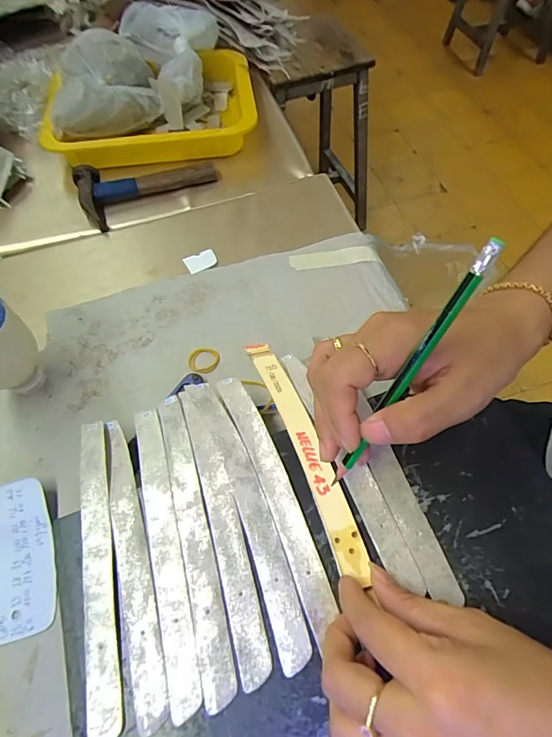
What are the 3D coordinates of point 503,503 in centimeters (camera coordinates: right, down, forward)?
(14.4, 8.5, 27.8)

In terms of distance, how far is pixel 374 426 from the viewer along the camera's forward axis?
0.217m

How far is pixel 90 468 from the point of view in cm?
29.9

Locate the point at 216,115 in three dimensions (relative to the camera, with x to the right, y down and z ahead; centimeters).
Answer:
(-7.7, -32.8, 57.0)

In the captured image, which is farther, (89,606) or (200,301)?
(200,301)

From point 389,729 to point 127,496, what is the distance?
0.619 feet

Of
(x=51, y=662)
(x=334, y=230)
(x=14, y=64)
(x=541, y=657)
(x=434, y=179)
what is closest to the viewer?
(x=541, y=657)

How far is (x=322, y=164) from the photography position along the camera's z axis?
4.864 feet

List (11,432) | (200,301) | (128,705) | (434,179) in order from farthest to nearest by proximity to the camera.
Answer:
1. (434,179)
2. (200,301)
3. (11,432)
4. (128,705)

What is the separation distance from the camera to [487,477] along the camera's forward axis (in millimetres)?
287

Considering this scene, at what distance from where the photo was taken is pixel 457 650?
7.30 inches

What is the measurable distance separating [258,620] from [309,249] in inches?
13.06

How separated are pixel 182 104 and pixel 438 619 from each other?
60.2cm

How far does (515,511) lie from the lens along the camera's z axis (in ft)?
0.898

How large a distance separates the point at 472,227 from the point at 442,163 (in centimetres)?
32.1

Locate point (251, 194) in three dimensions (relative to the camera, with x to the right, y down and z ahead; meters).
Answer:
(-0.027, -0.199, 0.502)

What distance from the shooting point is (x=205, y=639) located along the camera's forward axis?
9.60 inches

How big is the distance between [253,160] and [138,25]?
218 mm

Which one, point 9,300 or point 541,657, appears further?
point 9,300

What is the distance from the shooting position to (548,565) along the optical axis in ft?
0.850

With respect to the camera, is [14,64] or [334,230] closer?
[334,230]

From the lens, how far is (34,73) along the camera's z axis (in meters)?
0.598

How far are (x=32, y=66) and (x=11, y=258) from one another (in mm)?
316
